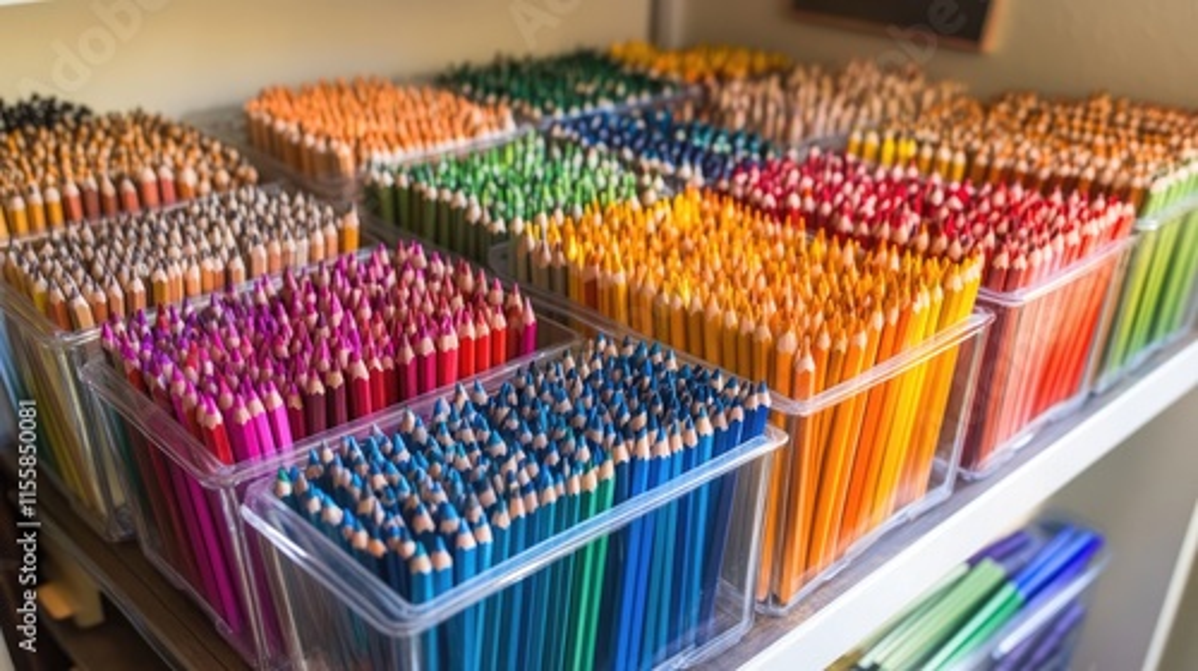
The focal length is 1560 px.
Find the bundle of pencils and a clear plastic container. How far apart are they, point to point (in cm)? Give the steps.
Bundle of pencils: at (784, 343), depth ≈ 65.0 cm
Clear plastic container: at (856, 461), depth ≈ 69.4 cm
Gap across the image ≈ 6.4 cm
Depth gap = 69.4 - 65.0 = 4.4 cm
Distance = sqrt(gap across the image^2 + depth gap^2) = sqrt(6.4^2 + 4.4^2) = 7.8 cm
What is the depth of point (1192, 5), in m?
0.962
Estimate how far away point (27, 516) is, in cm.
75.6
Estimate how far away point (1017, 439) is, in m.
0.812
